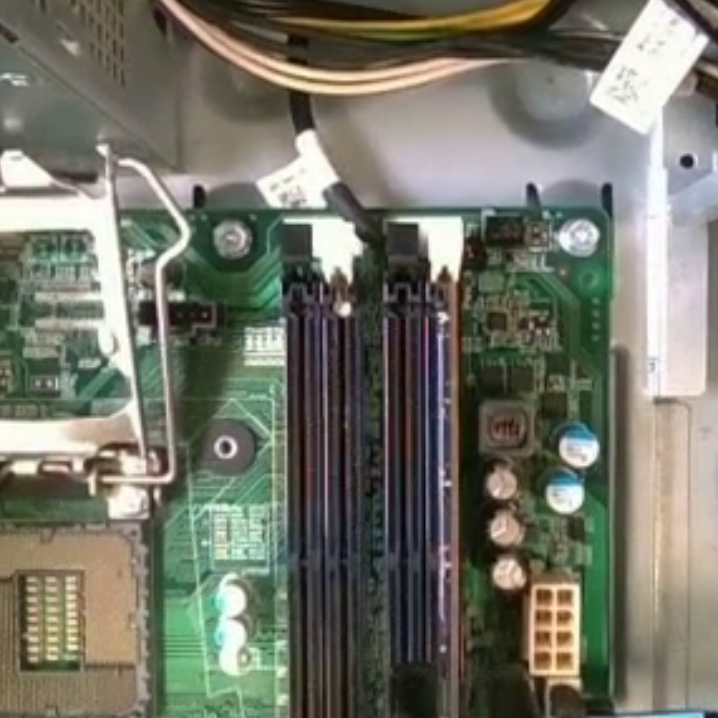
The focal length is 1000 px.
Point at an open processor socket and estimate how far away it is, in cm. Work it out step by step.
Pixel: (46, 618)
Edges: (54, 527), (54, 716)
Apparent size = 716 − 527 = 189 px
True size ≈ 4.1 cm
Depth = focal length × true size / apparent size = 1000 × 4.1 / 189 = 21.7 cm
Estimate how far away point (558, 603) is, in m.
0.20
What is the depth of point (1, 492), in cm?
20.9
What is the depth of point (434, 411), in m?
0.20
